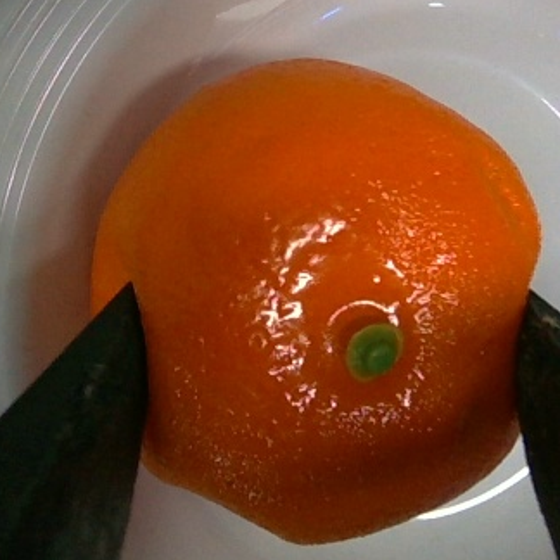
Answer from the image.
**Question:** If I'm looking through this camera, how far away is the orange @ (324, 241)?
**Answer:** around 8.5 cm

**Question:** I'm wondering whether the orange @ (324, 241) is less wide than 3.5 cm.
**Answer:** nope

